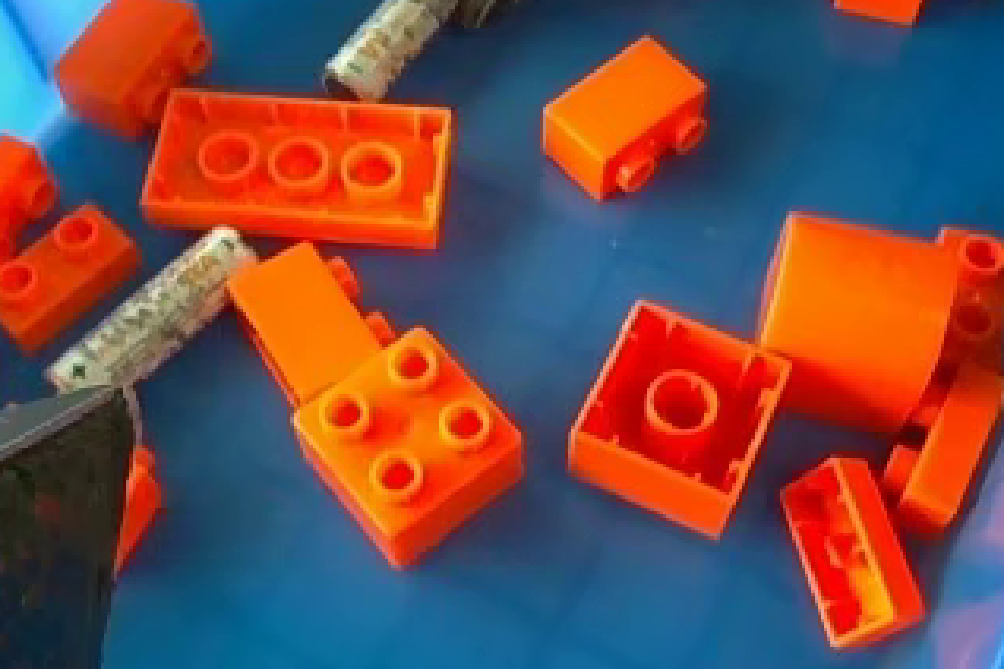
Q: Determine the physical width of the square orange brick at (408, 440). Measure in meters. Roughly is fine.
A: Best guess: 0.03 meters.
